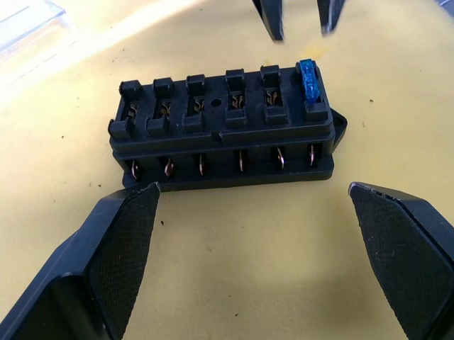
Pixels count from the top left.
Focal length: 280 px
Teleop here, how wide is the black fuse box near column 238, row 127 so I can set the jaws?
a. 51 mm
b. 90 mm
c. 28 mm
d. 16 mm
a
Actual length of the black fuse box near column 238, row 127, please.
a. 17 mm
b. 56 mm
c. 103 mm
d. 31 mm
c
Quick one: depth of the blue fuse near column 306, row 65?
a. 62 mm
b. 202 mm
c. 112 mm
c
